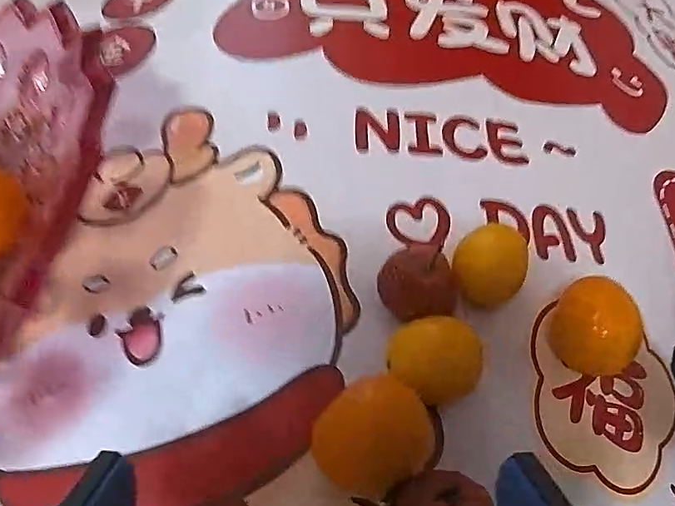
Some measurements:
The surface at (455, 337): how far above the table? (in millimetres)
around 28 millimeters
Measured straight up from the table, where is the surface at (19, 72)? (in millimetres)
around 43 millimeters
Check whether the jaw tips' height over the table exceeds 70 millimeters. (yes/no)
no
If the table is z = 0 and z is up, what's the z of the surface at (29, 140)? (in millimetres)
around 27 millimeters
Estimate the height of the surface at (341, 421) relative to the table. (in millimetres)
around 34 millimeters
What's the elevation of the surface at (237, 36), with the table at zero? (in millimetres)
around 0 millimeters
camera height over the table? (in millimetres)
around 188 millimeters
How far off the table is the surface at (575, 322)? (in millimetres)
around 23 millimeters
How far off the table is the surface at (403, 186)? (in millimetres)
around 0 millimeters
